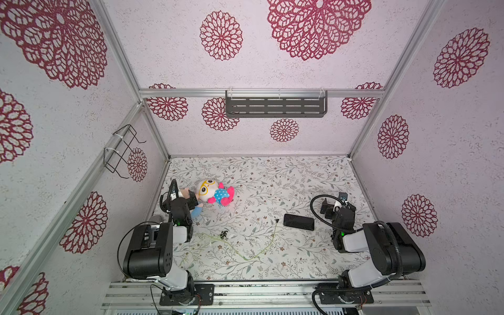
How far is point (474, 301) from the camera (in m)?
0.596
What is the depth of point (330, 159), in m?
1.227
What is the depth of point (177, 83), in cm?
92.3
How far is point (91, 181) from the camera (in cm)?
64.4
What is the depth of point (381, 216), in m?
1.021
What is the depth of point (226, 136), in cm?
117.1
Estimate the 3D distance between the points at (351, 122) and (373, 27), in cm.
45.2
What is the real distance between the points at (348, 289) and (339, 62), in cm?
90.3
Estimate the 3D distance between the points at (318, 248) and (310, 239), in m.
0.050
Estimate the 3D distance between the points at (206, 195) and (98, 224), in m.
0.435
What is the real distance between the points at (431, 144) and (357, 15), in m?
0.557
